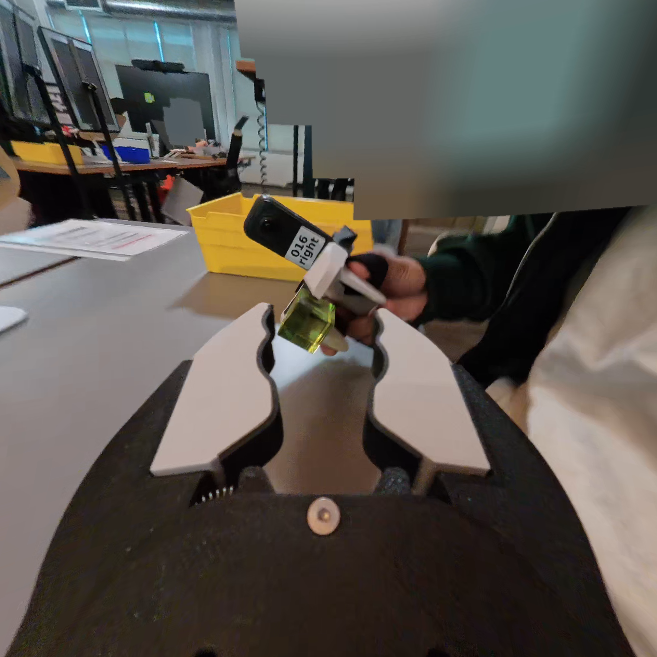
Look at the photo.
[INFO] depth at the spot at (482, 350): 33.4 centimetres
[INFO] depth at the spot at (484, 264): 31.5 centimetres
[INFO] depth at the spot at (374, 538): 4.7 centimetres
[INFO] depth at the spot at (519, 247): 32.2 centimetres
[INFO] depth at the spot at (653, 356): 15.9 centimetres
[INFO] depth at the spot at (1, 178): 28.0 centimetres
